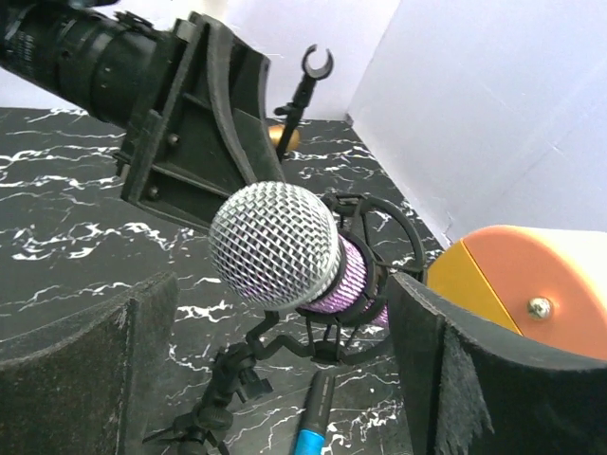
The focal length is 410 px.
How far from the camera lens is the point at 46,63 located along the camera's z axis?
0.739 feet

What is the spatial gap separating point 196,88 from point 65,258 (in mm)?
353

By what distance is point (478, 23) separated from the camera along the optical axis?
671 millimetres

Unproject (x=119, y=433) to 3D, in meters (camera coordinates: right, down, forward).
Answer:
(-0.046, 0.051, 0.101)

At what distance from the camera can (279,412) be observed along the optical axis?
432 mm

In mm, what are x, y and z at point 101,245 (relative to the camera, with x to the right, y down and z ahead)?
(-242, 22, 489)

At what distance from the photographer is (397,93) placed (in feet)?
2.697

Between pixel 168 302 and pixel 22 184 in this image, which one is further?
pixel 22 184

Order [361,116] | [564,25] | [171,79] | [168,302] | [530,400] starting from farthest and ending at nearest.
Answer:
[361,116] > [564,25] > [171,79] > [168,302] > [530,400]

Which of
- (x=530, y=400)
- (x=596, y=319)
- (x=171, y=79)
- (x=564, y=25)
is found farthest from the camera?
(x=564, y=25)

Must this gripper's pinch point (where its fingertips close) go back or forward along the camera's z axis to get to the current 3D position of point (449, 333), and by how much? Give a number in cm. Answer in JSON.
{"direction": "back", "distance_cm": 6.2}

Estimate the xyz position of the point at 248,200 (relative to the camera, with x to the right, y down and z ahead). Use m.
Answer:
(-0.021, -0.010, 0.158)

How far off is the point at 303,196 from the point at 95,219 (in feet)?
1.427

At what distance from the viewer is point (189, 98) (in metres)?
0.200

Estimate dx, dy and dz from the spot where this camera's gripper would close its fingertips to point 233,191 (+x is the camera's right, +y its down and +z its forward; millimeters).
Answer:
(-29, -39, 70)

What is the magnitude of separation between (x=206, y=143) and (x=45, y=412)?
0.524 feet

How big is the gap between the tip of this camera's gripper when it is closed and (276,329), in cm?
36.7

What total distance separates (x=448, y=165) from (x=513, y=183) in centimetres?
12.5

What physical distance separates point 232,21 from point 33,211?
41.7 centimetres

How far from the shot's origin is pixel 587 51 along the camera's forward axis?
0.553 metres

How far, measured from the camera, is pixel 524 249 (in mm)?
391

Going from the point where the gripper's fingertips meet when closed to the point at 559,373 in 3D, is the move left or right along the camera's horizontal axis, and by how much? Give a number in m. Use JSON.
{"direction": "right", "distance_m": 0.039}

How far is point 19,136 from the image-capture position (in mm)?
555

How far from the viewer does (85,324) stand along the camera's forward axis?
0.093m

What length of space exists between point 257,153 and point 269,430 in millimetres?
301

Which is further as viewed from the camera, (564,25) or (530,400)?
(564,25)

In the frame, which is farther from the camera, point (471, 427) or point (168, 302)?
point (168, 302)
